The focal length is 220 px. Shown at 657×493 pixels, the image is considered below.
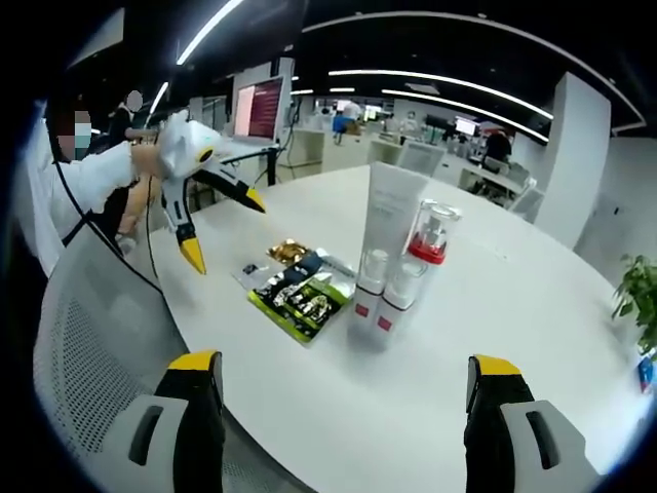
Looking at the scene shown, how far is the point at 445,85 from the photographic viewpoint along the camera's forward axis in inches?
135.47

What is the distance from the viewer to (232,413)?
15.6 cm

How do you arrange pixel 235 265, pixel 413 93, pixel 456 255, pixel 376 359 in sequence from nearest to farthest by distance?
1. pixel 376 359
2. pixel 235 265
3. pixel 456 255
4. pixel 413 93

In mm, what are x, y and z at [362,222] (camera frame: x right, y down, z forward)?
(53, -80, 504)

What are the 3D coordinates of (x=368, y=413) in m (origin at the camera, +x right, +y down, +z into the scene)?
(0.028, 0.158, 0.177)

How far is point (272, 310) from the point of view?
0.271 metres

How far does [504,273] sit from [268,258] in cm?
50.2

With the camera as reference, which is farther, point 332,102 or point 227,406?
point 332,102

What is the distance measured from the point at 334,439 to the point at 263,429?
0.068 m

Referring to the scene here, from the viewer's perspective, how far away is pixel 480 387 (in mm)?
64

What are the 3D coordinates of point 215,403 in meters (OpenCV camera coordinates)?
(-0.051, 0.059, 0.062)

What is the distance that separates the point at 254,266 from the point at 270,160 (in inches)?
24.45

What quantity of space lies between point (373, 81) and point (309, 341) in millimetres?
5853

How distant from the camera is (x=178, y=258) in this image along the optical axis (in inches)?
13.29

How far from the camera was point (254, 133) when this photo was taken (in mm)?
662

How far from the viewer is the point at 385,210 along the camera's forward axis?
211mm

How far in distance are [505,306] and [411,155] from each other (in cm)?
165.7

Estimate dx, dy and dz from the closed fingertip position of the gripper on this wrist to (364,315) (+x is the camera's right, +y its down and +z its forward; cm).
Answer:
(1.5, 0.7, 9.7)

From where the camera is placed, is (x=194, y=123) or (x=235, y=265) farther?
(x=235, y=265)

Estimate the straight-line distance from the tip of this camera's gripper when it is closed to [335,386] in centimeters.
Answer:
11.0

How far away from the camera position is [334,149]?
2778 mm

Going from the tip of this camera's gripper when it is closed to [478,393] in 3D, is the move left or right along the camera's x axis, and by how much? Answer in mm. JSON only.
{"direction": "right", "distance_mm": 45}

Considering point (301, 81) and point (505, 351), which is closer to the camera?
point (505, 351)

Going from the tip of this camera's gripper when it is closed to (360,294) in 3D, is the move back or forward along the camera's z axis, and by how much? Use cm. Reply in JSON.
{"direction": "forward", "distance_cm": 8.7}

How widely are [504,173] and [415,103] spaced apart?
9.922 ft

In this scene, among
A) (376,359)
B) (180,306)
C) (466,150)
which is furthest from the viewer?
(466,150)

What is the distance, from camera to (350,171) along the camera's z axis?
0.899 metres
